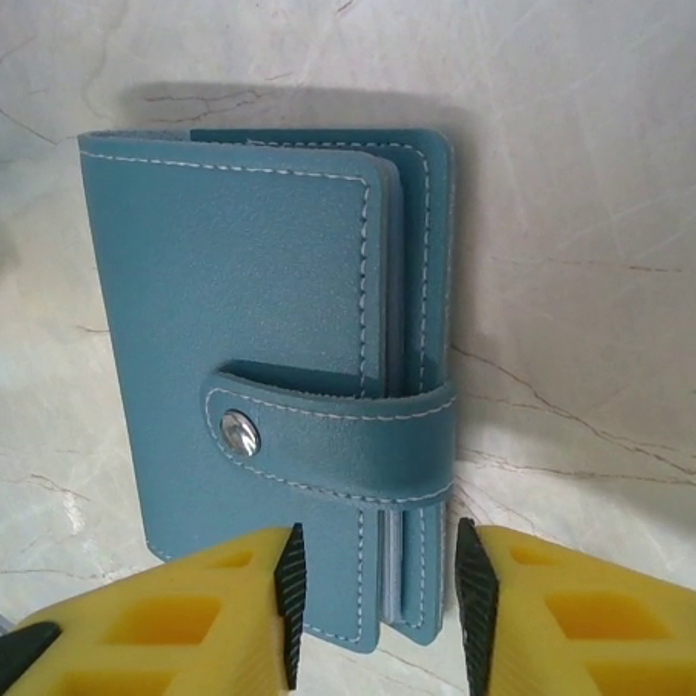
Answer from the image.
Prompt: Say the move that gets the fingers lined up with the wallet located at (x=274, y=261).
Response: Go 0.018 m to the left and 0.038 m up.

Prompt: What's the along-axis gap between the gripper tips and the wallet located at (x=274, y=261)?
Response: Roughly 0.028 m ahead of the tips.

